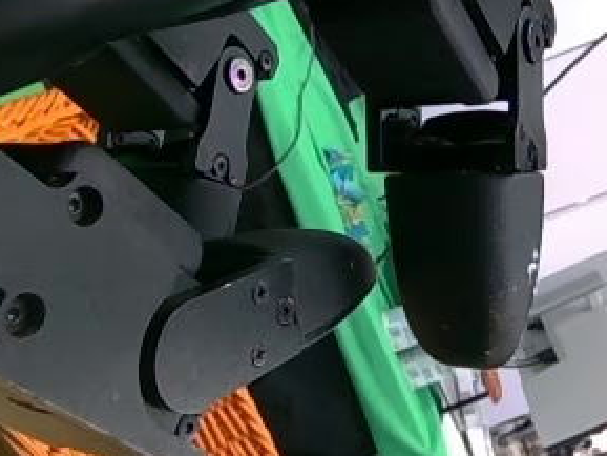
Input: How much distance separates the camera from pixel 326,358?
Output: 0.961 metres
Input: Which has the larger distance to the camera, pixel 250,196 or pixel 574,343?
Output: pixel 574,343
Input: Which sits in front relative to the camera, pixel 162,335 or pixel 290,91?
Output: pixel 162,335
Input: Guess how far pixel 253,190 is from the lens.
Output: 0.890 metres
